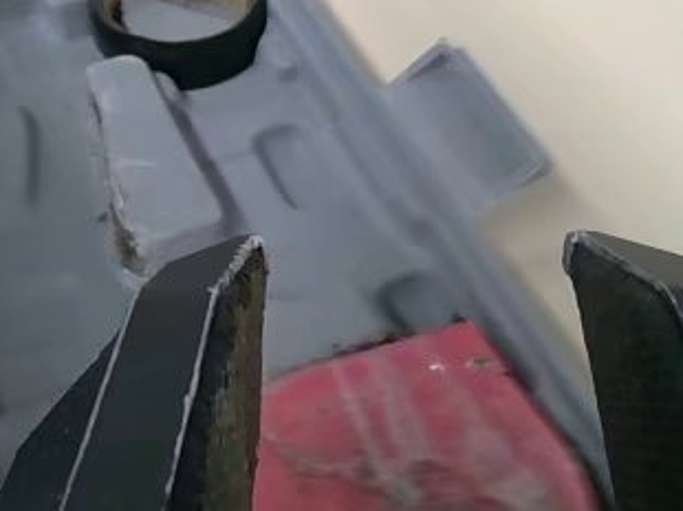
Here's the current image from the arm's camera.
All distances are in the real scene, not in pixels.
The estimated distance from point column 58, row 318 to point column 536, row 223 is 102mm.
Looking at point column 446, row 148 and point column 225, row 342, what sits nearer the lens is point column 225, row 342.
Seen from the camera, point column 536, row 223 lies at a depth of 191mm.
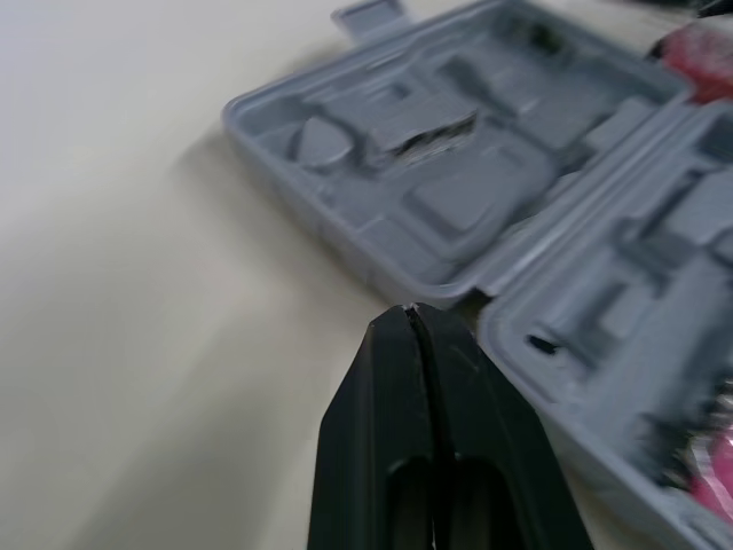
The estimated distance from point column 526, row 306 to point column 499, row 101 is 129mm.
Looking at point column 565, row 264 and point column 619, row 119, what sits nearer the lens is point column 565, row 264.
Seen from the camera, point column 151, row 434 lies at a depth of 118mm.
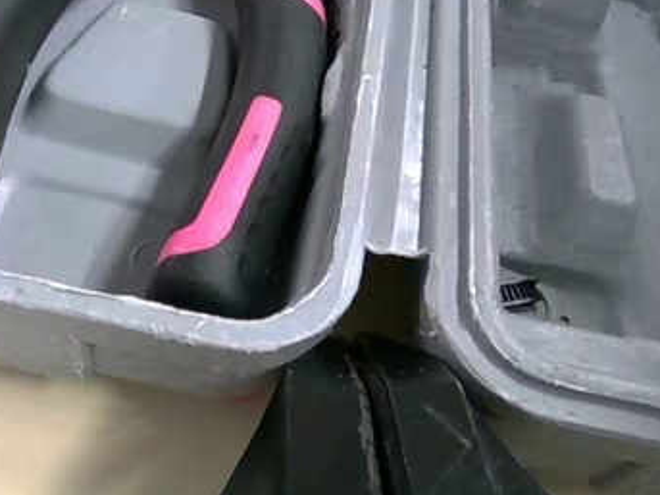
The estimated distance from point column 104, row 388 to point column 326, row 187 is 35mm.
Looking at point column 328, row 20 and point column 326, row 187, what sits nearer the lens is point column 326, row 187.
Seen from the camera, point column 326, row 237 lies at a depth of 81mm.
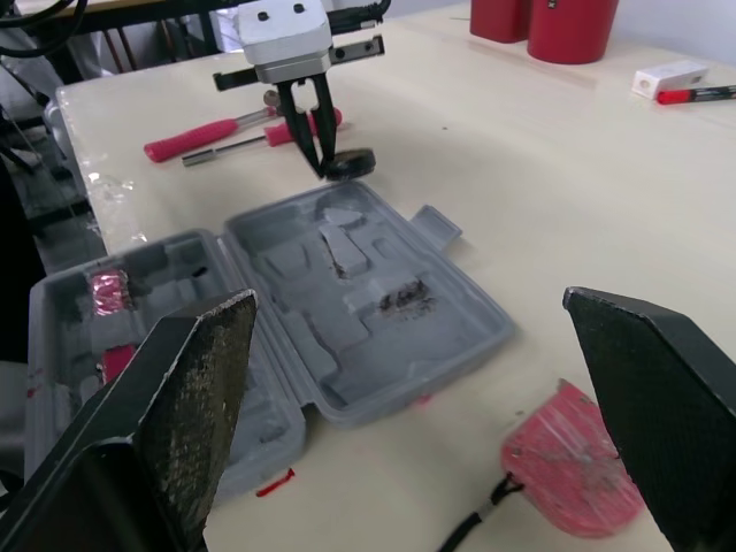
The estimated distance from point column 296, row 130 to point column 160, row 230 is 147mm.
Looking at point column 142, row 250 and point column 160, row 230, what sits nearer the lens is point column 142, row 250.
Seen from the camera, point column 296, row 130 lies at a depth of 324mm.
